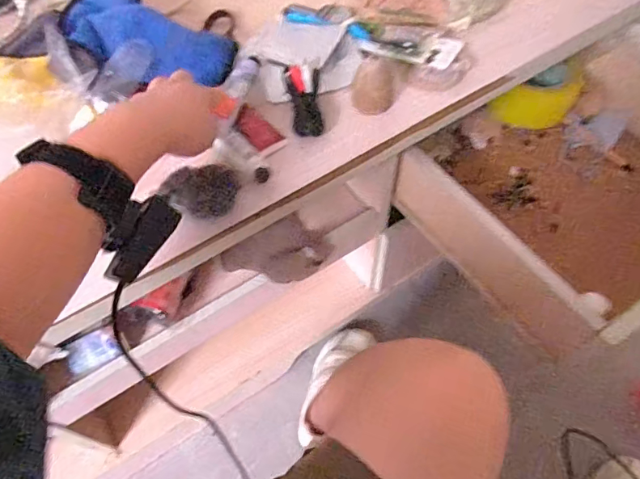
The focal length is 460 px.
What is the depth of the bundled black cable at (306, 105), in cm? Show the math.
Endpoints: (301, 65), (307, 138)
Actual span ≈ 8.0 cm
Span in the image = sqrt((307 - 301)^2 + (138 - 65)^2) = 73 px
Distance from the camera = focal length * actual span / span in the image = 460 * 8.0 / 73 = 50.4 cm
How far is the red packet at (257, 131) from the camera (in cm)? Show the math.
Endpoints: (241, 107), (282, 146)
Actual span ≈ 5.9 cm
Span in the image = sqrt((282 - 241)^2 + (146 - 107)^2) = 57 px
Distance from the camera = focal length * actual span / span in the image = 460 * 5.9 / 57 = 47.6 cm
